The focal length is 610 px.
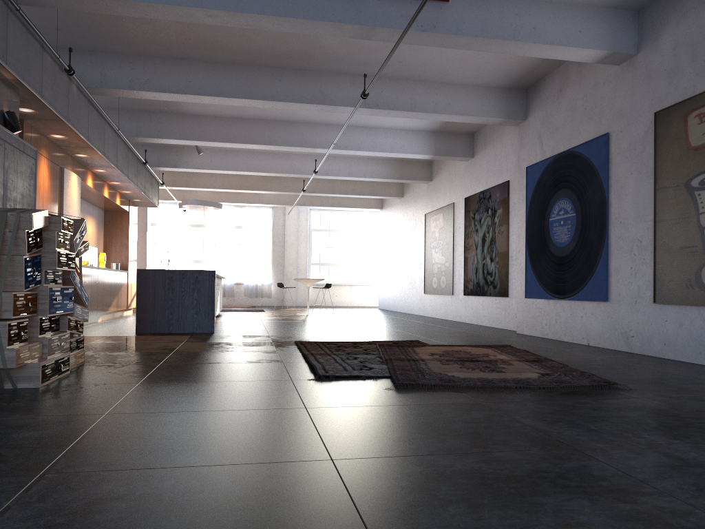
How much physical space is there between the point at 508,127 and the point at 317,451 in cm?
951

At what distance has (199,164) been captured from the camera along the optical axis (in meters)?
14.4

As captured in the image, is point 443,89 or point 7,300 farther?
point 443,89

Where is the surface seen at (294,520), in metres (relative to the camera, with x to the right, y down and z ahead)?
(-0.26, 0.74, 1.86)

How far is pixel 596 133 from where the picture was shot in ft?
25.9

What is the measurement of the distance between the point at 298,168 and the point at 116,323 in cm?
578

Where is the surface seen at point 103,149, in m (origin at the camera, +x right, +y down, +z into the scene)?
(-4.28, -1.99, 9.49)

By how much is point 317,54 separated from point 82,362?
5237 mm

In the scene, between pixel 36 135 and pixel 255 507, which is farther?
pixel 36 135

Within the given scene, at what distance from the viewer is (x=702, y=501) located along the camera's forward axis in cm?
207

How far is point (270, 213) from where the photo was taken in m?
23.2

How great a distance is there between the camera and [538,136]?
946 cm

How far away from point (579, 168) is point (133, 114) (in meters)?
8.06

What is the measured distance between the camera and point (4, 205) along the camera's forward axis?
5628 mm

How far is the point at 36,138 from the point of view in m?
7.91

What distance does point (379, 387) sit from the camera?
4383 mm

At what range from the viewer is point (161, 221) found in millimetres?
22232

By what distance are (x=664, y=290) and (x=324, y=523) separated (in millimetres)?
5747

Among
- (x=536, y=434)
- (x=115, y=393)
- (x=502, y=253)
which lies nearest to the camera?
(x=536, y=434)

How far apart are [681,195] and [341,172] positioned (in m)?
9.85

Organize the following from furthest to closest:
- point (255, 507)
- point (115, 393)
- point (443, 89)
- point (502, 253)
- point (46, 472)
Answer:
point (502, 253)
point (443, 89)
point (115, 393)
point (46, 472)
point (255, 507)

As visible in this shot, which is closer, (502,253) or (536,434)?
(536,434)

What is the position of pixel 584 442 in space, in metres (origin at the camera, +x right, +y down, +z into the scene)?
(0.97, 0.77, 2.86)
